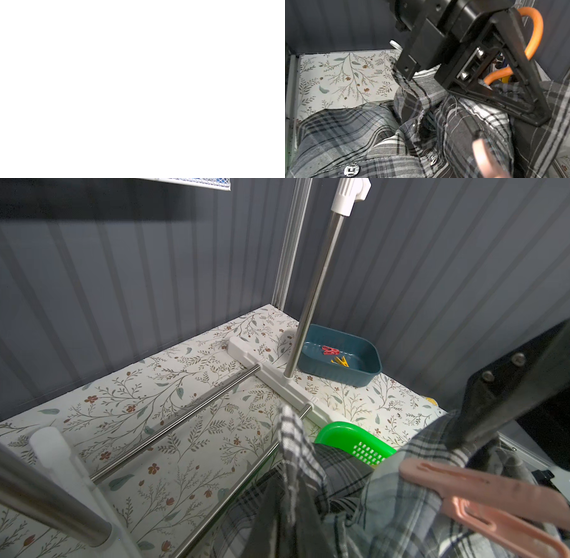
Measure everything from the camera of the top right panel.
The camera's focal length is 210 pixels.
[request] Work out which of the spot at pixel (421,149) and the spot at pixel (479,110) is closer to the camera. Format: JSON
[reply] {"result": "spot at pixel (479,110)"}
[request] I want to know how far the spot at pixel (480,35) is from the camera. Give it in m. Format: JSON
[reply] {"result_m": 0.135}
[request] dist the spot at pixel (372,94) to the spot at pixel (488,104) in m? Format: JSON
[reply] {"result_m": 0.442}
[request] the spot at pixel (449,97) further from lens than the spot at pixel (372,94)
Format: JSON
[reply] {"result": false}
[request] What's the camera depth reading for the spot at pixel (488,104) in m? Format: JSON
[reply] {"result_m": 0.157}
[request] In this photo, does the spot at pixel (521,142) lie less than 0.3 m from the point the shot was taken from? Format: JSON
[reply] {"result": true}
